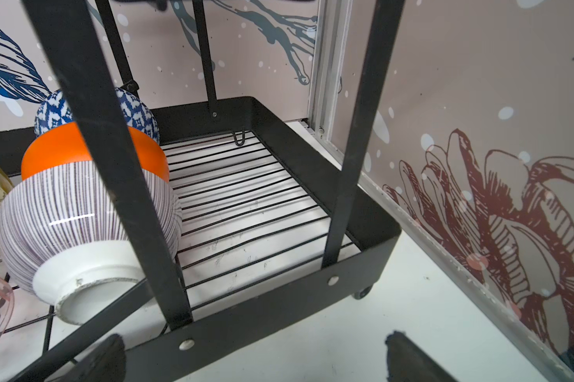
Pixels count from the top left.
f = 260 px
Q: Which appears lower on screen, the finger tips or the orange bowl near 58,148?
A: In the camera image, the finger tips appear lower than the orange bowl near 58,148.
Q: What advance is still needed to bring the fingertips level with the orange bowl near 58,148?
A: About 11.5 centimetres.
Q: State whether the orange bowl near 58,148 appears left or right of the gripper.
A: My answer: left.
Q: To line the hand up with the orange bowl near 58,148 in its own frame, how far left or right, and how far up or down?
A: It's 13.5 centimetres to the left and 3.4 centimetres up in the gripper's frame.
